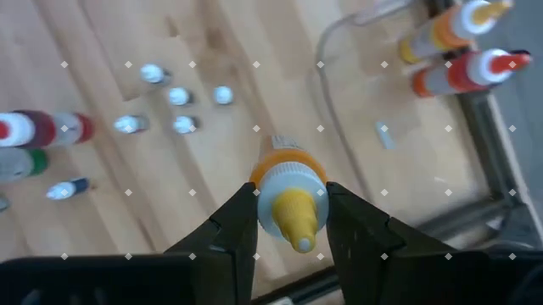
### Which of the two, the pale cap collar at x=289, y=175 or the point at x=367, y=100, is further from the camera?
The point at x=367, y=100 is further away.

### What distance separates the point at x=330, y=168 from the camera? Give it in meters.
0.33 metres from the camera.

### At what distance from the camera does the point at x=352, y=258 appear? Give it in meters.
Somewhere near 0.08 metres.

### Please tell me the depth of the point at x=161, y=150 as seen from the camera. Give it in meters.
0.32 metres, roughly.

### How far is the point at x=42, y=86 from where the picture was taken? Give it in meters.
0.31 metres.

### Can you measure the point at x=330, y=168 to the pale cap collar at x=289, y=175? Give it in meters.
They're about 0.24 metres apart.

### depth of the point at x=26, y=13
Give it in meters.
Maybe 0.30 metres.

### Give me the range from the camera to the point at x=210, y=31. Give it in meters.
Somewhere near 0.31 metres.

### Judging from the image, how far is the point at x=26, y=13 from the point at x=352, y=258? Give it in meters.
I'd say 0.41 metres.

